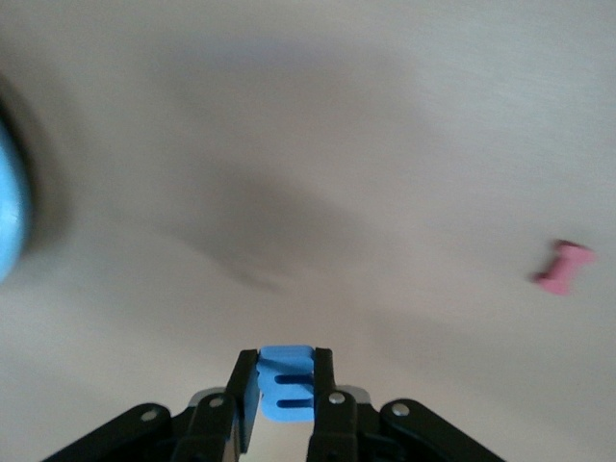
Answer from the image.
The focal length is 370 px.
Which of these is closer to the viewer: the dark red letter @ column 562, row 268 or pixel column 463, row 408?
dark red letter @ column 562, row 268
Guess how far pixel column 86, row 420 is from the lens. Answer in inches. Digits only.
14
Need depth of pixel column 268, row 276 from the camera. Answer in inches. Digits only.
10
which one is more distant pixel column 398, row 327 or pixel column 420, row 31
pixel column 398, row 327
